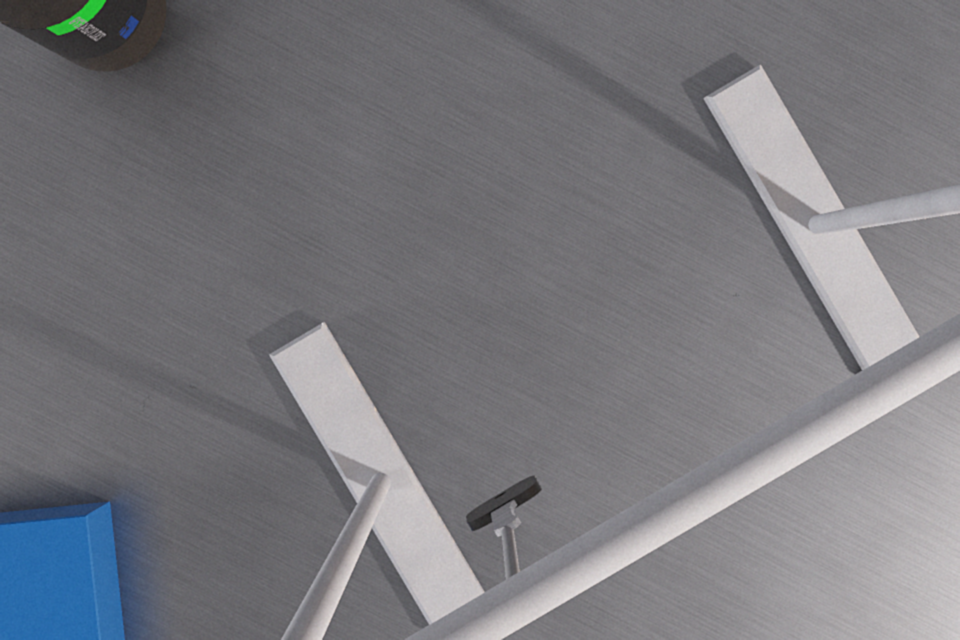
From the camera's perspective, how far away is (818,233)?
0.68 m

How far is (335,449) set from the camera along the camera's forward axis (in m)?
0.69

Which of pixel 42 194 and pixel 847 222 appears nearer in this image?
pixel 847 222

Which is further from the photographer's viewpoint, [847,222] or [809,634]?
[809,634]

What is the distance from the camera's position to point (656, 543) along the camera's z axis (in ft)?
0.91

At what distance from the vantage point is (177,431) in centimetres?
70.3

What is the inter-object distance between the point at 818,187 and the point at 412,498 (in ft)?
0.80

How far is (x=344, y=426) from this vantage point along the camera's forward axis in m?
0.69

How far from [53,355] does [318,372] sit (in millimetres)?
131

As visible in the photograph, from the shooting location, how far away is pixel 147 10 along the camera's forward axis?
66.3 centimetres

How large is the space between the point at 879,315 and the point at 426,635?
462mm

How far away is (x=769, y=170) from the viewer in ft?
2.26

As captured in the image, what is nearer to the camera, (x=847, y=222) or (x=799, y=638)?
(x=847, y=222)

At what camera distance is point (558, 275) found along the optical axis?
70.1 centimetres

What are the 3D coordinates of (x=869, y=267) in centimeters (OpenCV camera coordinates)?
(18.6, -2.5, 68.9)

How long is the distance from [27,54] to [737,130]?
0.34 meters

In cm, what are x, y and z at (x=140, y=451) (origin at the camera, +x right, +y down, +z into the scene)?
(-16.5, 6.4, 70.3)
